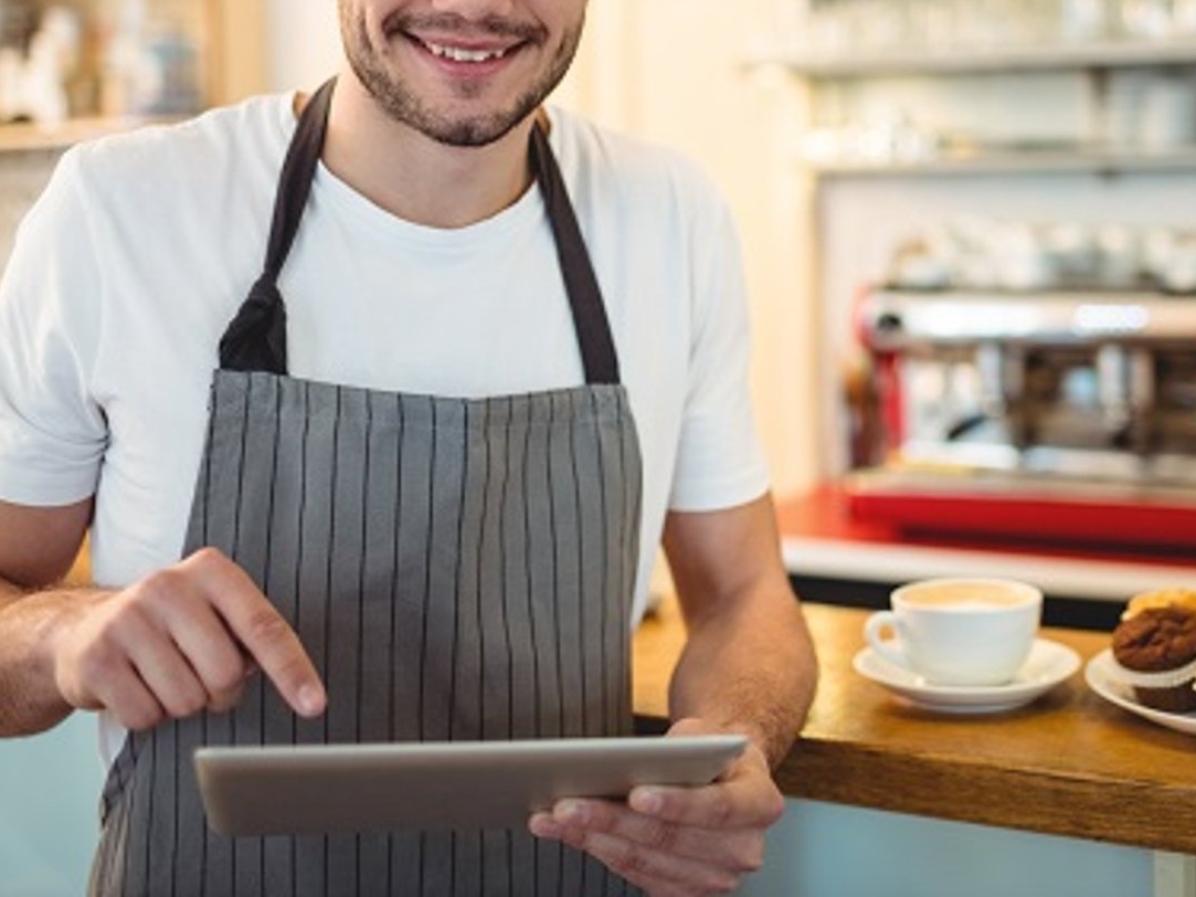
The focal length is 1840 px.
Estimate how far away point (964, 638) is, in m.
1.745
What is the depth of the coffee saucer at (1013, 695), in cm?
174.8
